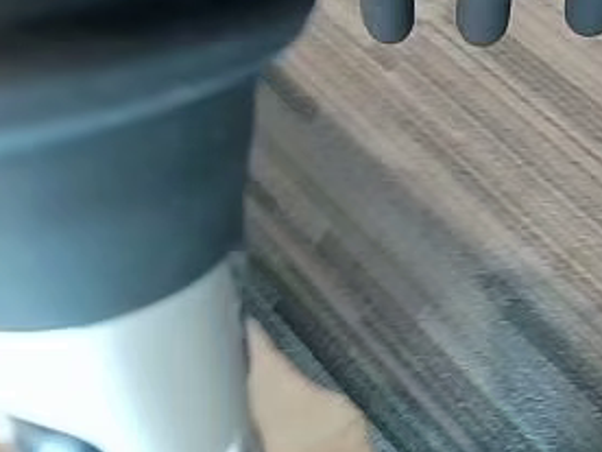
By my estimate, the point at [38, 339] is 7 cm from the camera.
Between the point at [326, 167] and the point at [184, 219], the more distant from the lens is the point at [326, 167].
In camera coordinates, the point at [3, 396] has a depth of 7 cm.
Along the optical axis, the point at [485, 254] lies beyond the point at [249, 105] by 58 cm.
